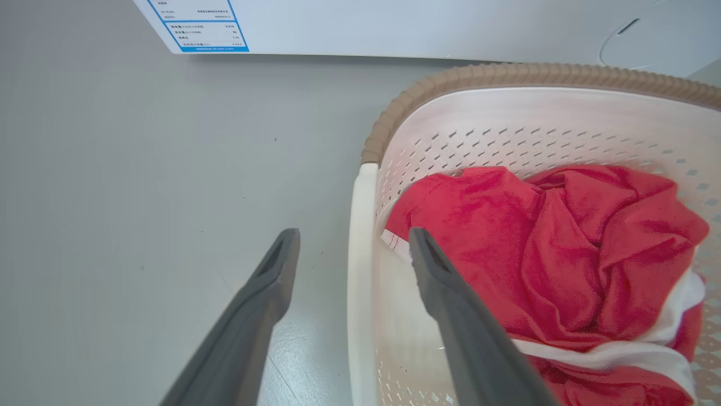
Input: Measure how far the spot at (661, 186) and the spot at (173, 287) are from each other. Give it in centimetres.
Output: 41.0 centimetres
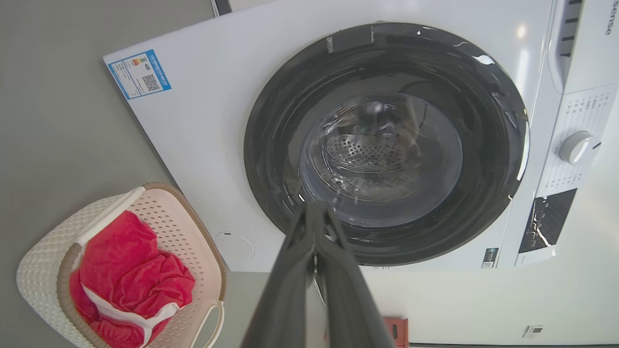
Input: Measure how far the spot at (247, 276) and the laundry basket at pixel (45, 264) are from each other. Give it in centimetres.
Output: 60.8 centimetres
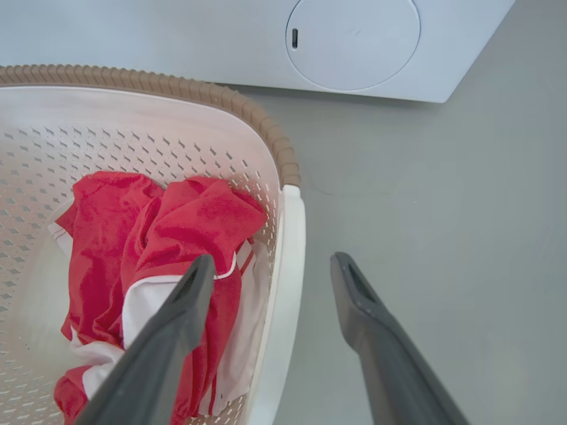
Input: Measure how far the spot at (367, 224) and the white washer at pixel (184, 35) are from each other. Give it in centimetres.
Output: 23.0 centimetres
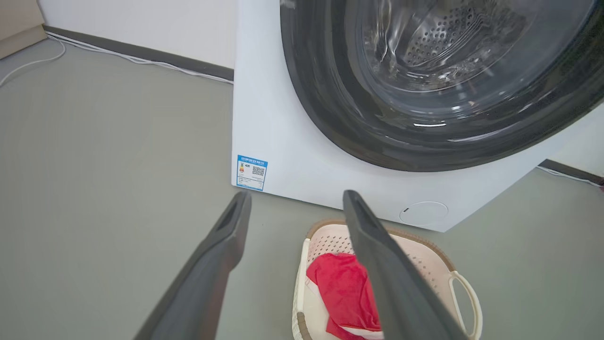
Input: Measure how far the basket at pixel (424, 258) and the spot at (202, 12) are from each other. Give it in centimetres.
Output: 90.0 centimetres
